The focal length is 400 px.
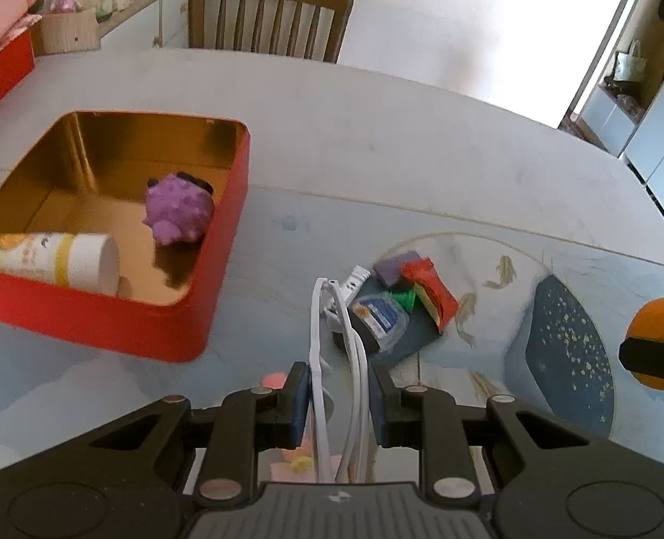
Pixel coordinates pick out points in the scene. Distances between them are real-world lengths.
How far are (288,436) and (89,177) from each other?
350 millimetres

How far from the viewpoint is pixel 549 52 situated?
1.044 meters

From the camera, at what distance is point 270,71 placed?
19.77 inches

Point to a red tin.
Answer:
(214,284)

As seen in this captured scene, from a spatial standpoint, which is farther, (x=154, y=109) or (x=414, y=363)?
(x=154, y=109)

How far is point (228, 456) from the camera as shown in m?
0.069

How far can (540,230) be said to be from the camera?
39.1 centimetres

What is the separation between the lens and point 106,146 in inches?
12.52

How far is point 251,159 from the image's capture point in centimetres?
37.6

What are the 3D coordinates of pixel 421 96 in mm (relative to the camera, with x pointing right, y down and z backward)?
(129, -253, -531)

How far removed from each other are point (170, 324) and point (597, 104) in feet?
10.780

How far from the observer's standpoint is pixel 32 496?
1.79 inches

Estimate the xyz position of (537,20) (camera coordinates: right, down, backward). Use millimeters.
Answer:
(648, -797, -960)

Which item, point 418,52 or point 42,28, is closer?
point 42,28

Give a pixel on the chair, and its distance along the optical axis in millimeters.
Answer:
[268,15], 970 millimeters

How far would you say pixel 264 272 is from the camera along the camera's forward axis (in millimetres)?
296

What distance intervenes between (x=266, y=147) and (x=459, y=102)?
1.076 ft

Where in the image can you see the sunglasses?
(355, 383)

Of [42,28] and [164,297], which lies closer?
[164,297]

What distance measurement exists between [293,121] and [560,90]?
1224 mm
